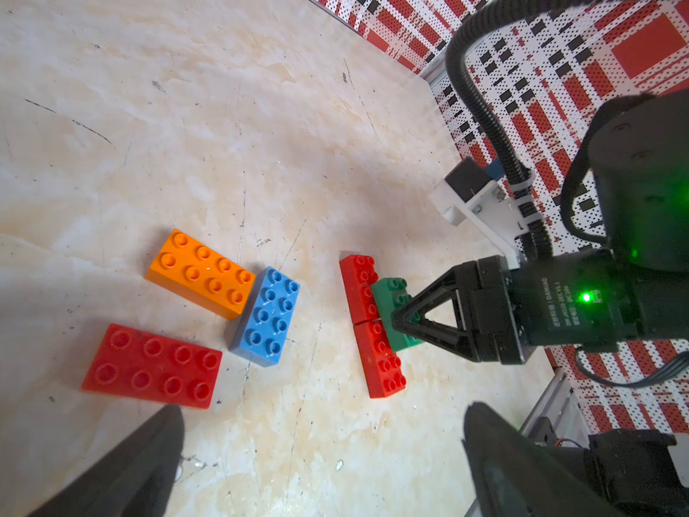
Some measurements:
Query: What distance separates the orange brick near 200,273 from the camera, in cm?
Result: Close to 18.6 centimetres.
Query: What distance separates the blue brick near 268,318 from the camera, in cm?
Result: Close to 20.4 centimetres.
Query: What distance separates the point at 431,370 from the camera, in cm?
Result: Close to 34.6 centimetres.
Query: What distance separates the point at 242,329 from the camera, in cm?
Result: Close to 19.6 centimetres.
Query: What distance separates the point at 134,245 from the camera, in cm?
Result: Close to 18.1 centimetres.
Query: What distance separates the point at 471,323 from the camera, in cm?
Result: Close to 21.8 centimetres.
